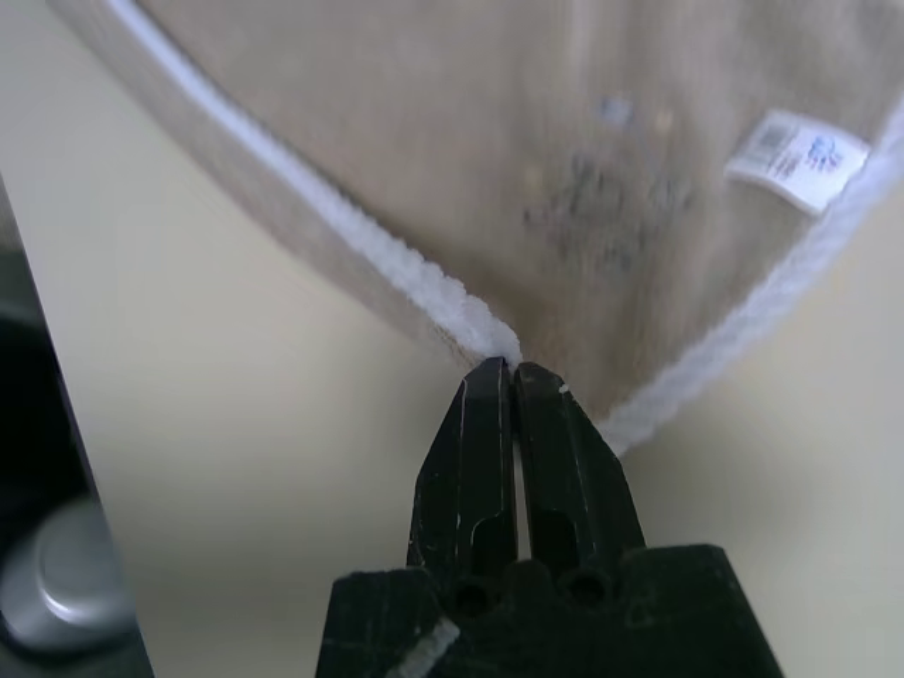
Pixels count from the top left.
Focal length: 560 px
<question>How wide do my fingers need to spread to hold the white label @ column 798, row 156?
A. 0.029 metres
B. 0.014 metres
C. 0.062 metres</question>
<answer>A</answer>
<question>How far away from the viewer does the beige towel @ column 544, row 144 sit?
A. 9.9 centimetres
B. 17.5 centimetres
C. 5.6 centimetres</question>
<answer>B</answer>
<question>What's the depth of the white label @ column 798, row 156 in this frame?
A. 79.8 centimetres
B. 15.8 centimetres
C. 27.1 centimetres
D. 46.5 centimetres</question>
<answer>B</answer>
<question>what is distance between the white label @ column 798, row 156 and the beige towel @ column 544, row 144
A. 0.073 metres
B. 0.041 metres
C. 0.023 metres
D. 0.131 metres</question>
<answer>A</answer>
